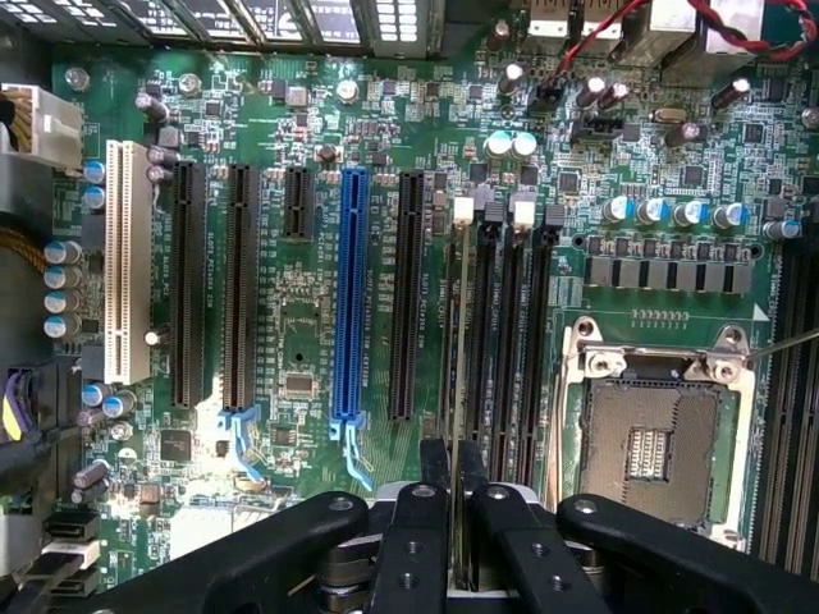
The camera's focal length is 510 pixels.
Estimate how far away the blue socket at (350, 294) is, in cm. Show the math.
Real span: about 9.0 cm
Endpoints: (345, 422), (356, 168)
Apparent span = sqrt((356 - 345)^2 + (422 - 168)^2) = 254 px
Depth = focal length * real span / apparent span = 510 * 9.0 / 254 = 18.1 cm
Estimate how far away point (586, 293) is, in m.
0.19
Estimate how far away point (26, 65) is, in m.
0.17
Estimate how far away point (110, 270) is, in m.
0.17
